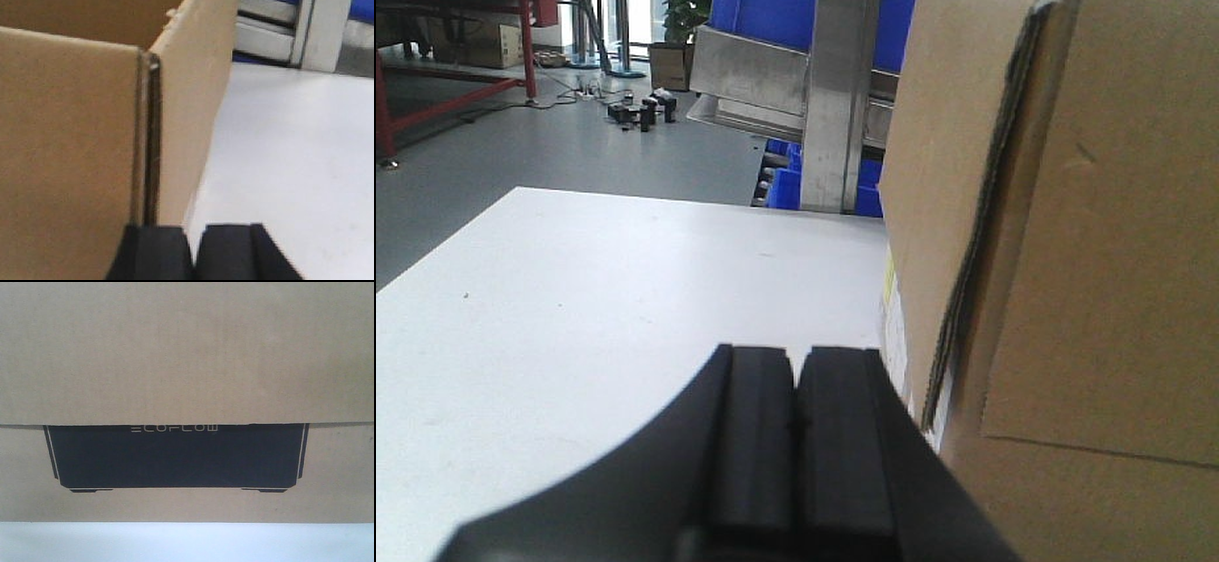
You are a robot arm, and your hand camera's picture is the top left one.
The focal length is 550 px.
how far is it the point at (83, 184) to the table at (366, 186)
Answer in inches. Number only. 16.1
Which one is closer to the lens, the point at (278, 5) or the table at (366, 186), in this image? table at (366, 186)
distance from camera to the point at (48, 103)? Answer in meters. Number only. 0.215
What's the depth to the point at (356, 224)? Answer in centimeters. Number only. 52.4
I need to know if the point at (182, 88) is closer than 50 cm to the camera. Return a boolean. True
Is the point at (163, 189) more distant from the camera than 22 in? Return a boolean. False
